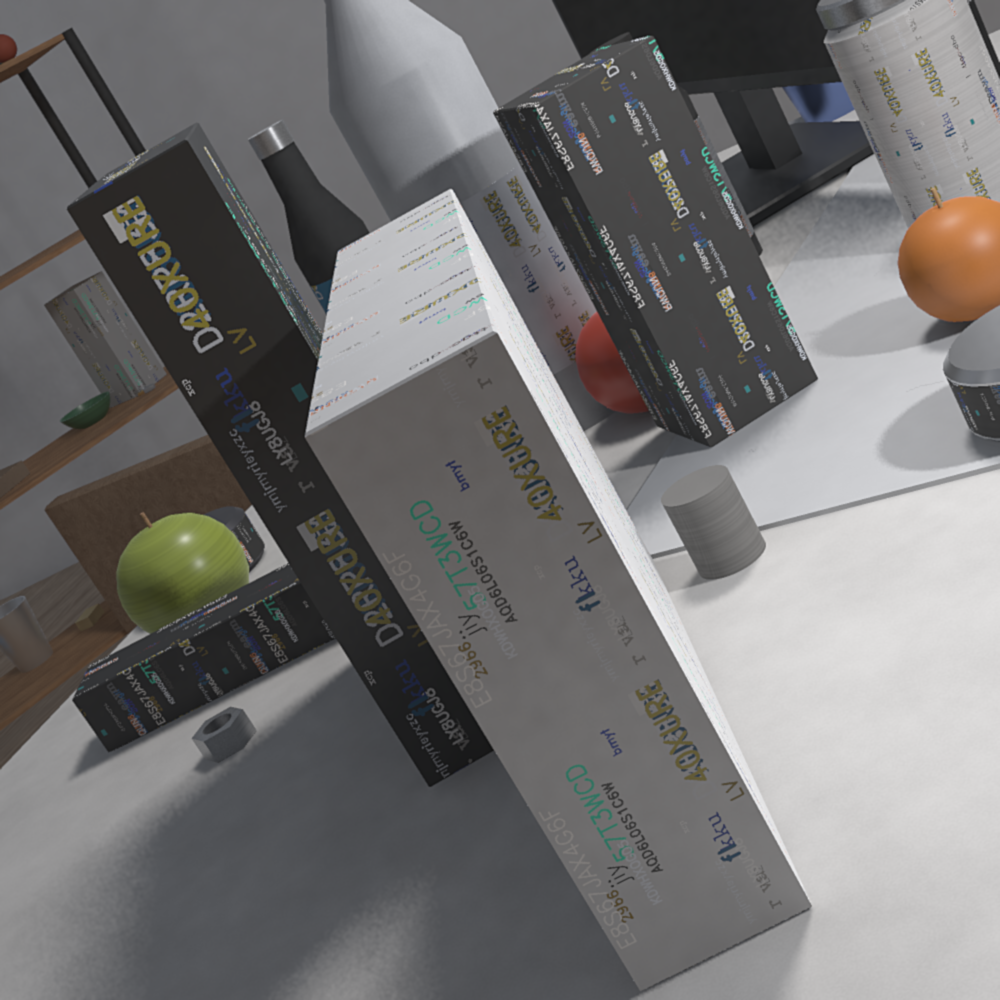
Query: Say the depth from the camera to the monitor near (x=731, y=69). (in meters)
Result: 1.194
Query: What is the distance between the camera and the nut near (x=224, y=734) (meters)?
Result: 0.781
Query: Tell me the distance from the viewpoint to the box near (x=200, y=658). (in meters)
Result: 0.858
